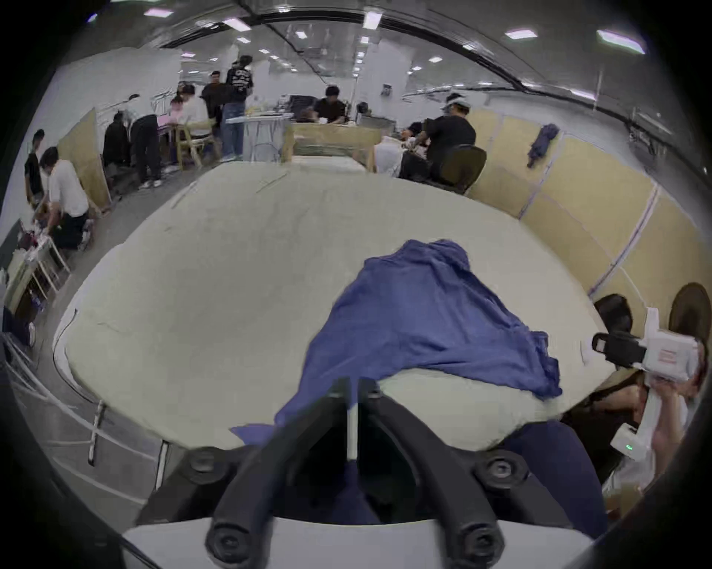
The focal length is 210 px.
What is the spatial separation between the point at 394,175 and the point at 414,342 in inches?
79.77

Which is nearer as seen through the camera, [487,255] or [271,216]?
[271,216]

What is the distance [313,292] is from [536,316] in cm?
64.0

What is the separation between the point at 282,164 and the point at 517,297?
1164 mm

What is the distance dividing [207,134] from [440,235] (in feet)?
10.890

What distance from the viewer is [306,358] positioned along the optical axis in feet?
1.028

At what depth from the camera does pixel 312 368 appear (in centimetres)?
30.2

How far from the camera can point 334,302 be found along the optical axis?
1.318 ft

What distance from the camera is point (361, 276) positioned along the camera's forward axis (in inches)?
17.25

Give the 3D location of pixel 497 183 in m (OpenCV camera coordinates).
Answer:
(1.550, -1.120, 1.796)

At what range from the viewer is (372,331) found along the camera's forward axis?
35.6 cm

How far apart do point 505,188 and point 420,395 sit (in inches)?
91.96

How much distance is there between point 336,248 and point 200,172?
9.480 feet

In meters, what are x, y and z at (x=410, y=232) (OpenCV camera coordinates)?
(0.170, -0.166, 0.635)

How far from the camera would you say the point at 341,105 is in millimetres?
2410

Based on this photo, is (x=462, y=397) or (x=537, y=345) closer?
(x=462, y=397)

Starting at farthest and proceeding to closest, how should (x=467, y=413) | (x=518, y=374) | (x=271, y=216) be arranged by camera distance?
1. (x=271, y=216)
2. (x=518, y=374)
3. (x=467, y=413)

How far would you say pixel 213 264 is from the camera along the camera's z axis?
15.91 inches

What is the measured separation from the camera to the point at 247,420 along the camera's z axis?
0.758 feet

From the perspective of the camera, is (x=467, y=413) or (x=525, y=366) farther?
(x=525, y=366)

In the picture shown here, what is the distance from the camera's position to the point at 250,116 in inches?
44.52

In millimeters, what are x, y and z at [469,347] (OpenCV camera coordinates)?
(222, 122, 365)

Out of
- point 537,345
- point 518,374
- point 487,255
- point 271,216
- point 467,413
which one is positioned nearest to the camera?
point 467,413
